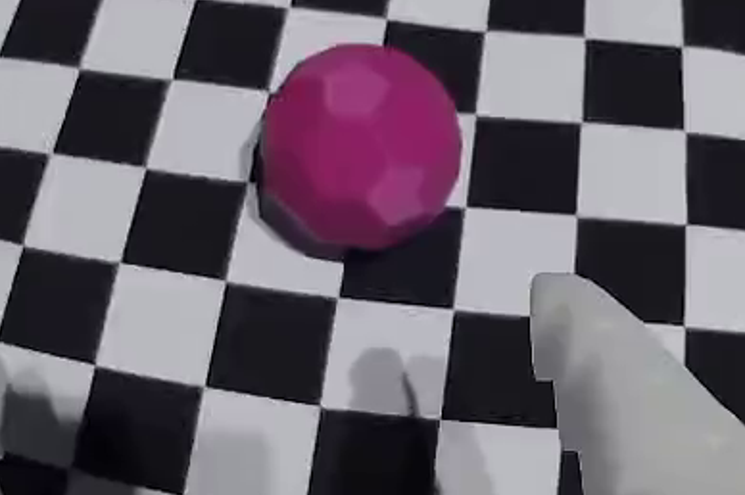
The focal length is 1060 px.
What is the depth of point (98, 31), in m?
0.21
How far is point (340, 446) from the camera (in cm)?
16.6
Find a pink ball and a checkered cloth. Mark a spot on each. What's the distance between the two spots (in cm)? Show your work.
Pink ball: at (360, 152), depth ≈ 16.3 cm
Checkered cloth: at (701, 37), depth ≈ 21.1 cm
Difference in the image plane ≈ 7.0 cm
Depth difference = 21.1 − 16.3 = 4.8 cm
Straight-line distance = √(difference in the image plane² + depth difference²) = √(7.0² + 4.8²) = 8.5 cm
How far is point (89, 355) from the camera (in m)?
0.17
